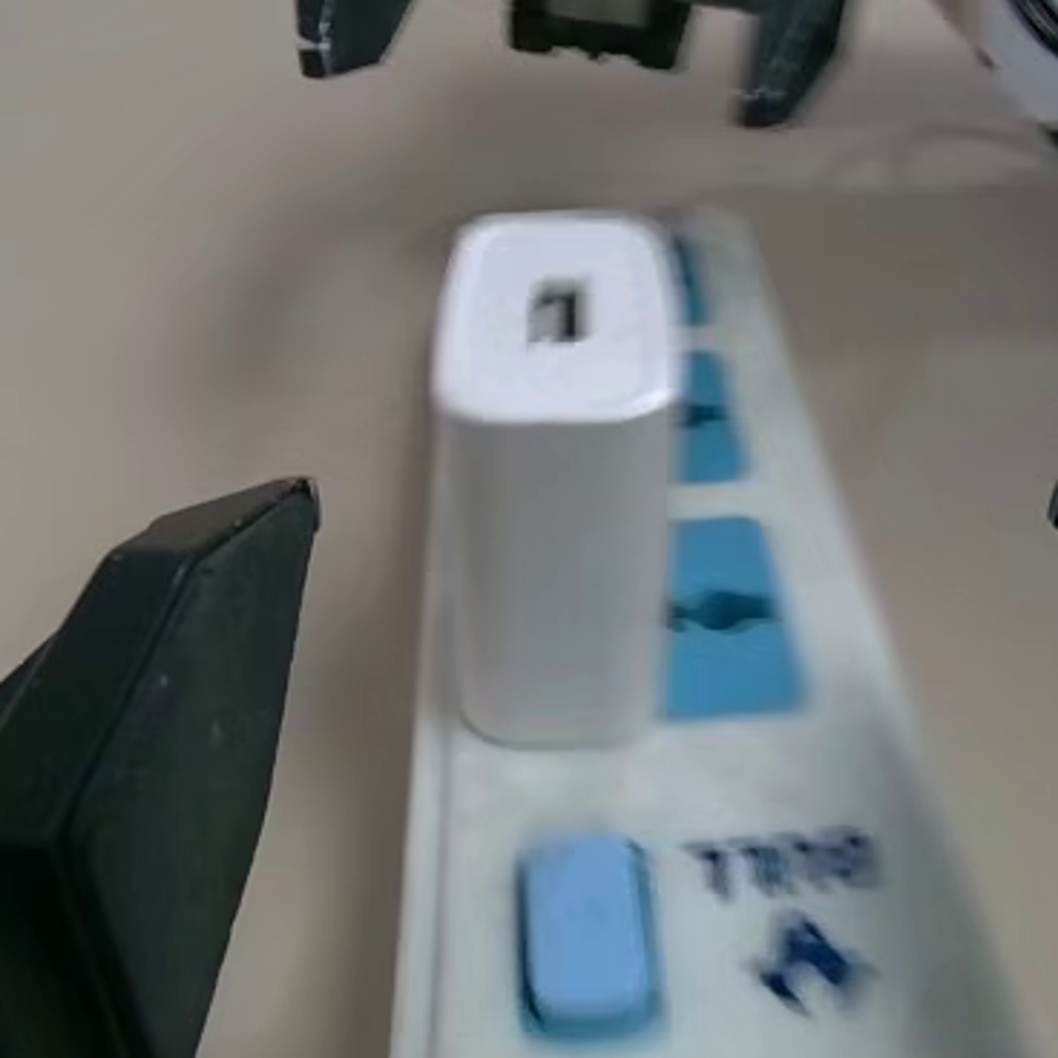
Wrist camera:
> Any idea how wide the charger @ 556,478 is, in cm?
about 2.4 centimetres
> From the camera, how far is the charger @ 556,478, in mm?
about 115 millimetres
